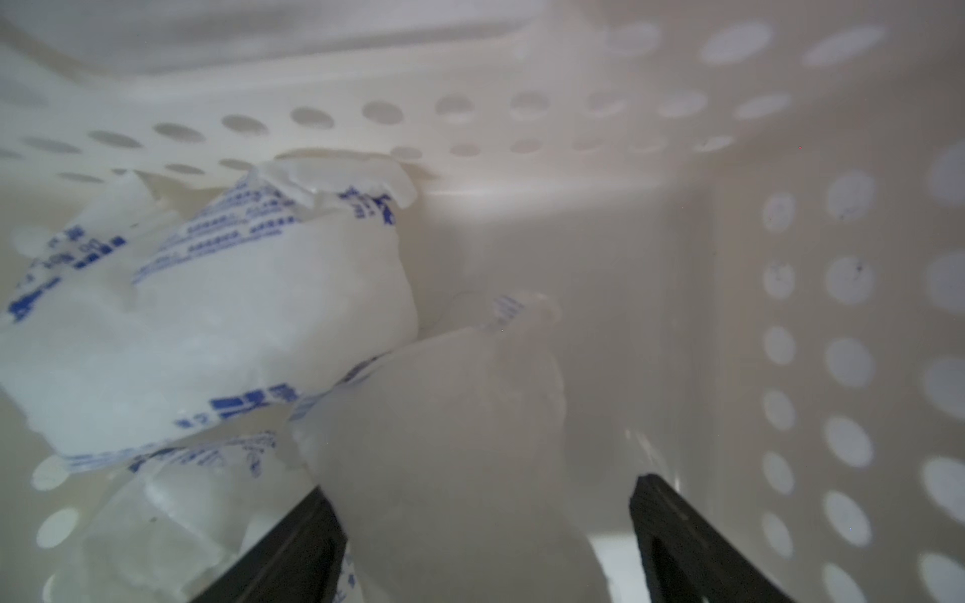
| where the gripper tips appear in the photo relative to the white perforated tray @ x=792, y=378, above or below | below |
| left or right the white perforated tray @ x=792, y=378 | right |
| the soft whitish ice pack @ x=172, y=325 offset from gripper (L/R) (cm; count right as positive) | -7.3 |
